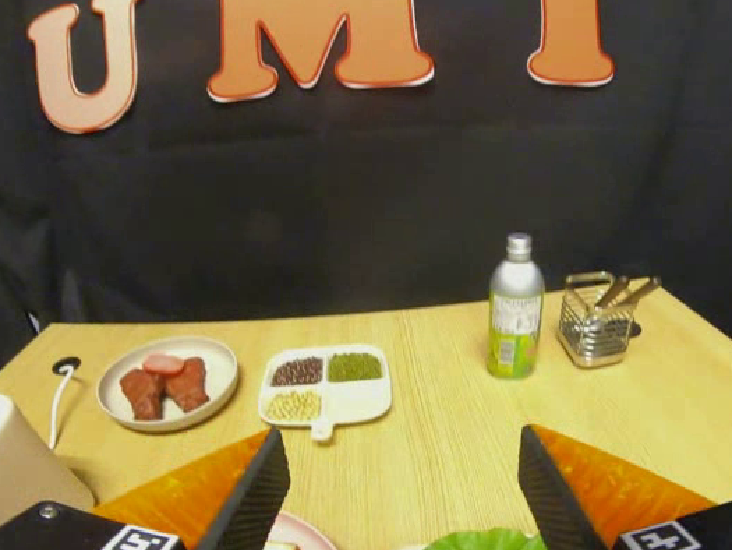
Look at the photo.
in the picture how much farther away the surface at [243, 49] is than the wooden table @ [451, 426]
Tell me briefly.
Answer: Just about 18.0 cm.
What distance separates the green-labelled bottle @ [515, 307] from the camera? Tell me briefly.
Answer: Around 46.4 cm.
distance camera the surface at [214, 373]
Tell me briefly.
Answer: Roughly 56.3 cm from the viewpoint.
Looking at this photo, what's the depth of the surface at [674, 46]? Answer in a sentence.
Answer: I'd estimate 54.2 cm.
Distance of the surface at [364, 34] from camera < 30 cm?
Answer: no
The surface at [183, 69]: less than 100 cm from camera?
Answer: yes
